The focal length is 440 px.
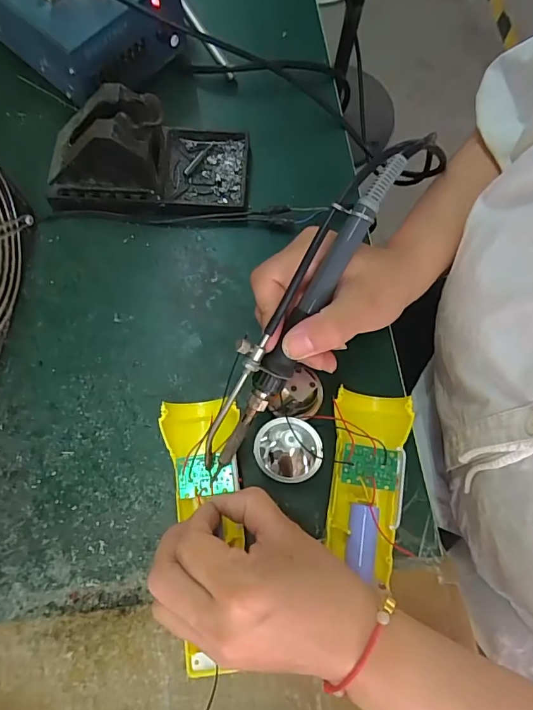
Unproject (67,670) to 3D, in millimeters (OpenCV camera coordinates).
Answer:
(-120, 189, 256)

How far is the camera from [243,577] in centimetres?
19.7

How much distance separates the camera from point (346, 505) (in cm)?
28.0

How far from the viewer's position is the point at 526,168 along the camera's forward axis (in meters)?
0.231

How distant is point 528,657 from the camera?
329mm

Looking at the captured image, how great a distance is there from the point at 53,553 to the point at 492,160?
0.393 m

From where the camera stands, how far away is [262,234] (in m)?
0.360

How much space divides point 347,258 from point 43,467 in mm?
243

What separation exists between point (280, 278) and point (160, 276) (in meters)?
0.130

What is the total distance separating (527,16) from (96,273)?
133.6cm

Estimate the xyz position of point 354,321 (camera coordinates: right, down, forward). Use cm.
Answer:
(4.7, -1.8, 24.1)

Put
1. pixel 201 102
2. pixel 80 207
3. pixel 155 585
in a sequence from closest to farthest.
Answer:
pixel 155 585 → pixel 80 207 → pixel 201 102

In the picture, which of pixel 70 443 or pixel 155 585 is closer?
pixel 155 585

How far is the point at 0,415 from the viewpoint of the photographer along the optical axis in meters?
0.301

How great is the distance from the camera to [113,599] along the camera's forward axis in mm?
273

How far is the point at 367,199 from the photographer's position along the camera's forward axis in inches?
9.39

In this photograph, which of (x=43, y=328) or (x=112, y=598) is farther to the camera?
(x=43, y=328)

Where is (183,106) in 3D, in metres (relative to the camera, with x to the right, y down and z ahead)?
(-0.075, -0.223, 0.391)

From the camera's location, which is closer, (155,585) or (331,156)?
(155,585)

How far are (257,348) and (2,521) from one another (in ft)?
0.680

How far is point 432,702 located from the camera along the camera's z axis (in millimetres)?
194

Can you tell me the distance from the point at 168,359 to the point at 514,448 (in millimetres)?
227

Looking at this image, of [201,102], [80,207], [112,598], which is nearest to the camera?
[112,598]
